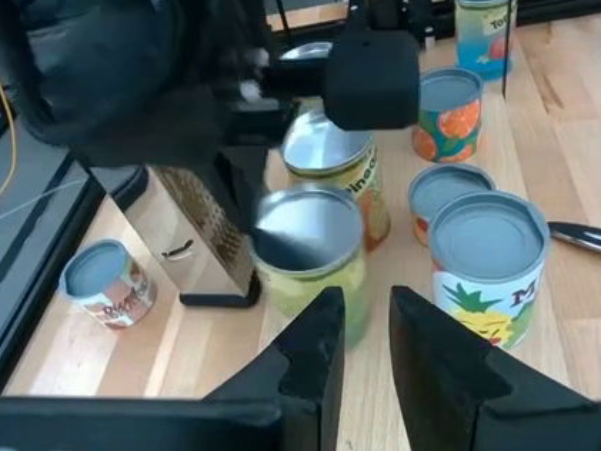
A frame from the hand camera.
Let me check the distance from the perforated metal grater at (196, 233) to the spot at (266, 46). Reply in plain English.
Straight-line distance, the perforated metal grater at (196, 233) to the spot at (266, 46): 0.187 m.
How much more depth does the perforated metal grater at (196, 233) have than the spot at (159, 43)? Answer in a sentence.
The front-to-back separation from the spot at (159, 43) back to the perforated metal grater at (196, 233) is 0.204 m.
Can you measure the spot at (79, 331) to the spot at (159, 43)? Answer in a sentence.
The segment joining the spot at (79, 331) and the spot at (159, 43) has a length of 0.381 m.
